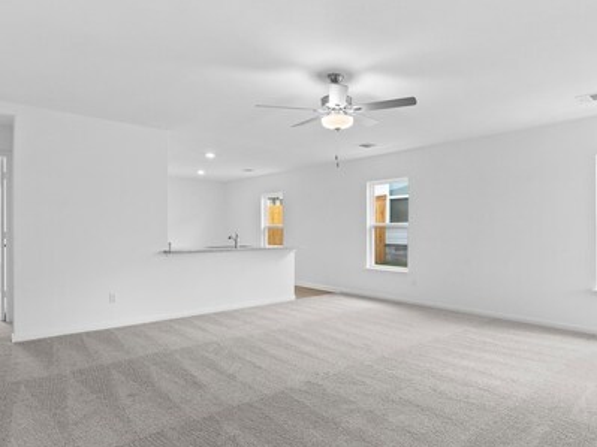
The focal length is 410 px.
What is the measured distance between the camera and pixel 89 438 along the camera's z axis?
2549mm

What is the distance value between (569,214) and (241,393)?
4307mm

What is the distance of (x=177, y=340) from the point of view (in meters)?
4.76

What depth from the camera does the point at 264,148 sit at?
280 inches

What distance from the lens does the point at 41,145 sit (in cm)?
511

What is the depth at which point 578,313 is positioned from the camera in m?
4.57

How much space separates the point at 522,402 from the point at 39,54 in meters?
4.47

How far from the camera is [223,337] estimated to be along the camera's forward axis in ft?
15.8

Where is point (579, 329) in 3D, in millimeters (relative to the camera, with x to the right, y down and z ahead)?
(3421, 1294, 4540)

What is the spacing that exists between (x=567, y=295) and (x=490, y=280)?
3.48 ft

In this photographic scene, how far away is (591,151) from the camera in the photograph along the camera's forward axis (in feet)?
14.7

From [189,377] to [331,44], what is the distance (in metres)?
2.85

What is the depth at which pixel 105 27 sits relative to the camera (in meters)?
3.06

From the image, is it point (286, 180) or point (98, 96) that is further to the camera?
point (286, 180)

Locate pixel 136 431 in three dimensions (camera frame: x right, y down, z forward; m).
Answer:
(-0.94, 1.24, 2.61)

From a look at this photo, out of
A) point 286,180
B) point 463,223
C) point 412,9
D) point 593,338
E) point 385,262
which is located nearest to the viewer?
point 412,9

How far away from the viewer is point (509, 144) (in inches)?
210

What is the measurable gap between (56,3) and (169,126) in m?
2.98

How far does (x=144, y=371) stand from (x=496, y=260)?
14.8 feet

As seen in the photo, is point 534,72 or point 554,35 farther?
point 534,72

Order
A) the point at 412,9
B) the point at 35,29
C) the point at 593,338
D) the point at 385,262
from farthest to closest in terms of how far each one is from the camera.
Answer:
the point at 385,262, the point at 593,338, the point at 35,29, the point at 412,9

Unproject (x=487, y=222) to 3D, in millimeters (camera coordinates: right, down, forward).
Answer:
(2725, -19, 5607)

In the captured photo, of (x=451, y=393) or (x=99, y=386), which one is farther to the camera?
(x=99, y=386)
